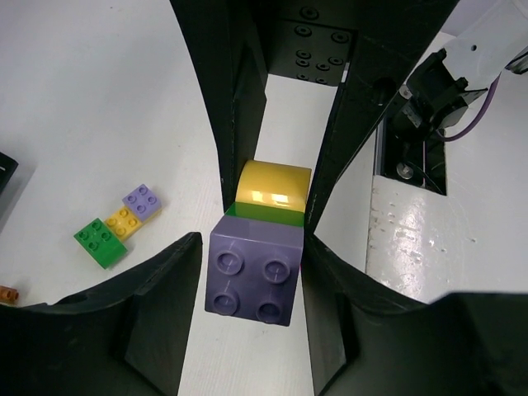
How far ahead of the fingertips is the yellow brick @ column 266, row 185, measured along the gripper's pointing direction?
Answer: Roughly 1.5 cm
Sideways move to line up with the green brick @ column 96, row 237, please.
Answer: 17.5 cm to the left
Which way, and how far, should the hand shift sideways to be centered on the lilac brick @ column 256, row 255?
Answer: 0.4 cm to the right
how much left or right till im lined up with the yellow brick @ column 266, row 185
Answer: 0.8 cm to the right
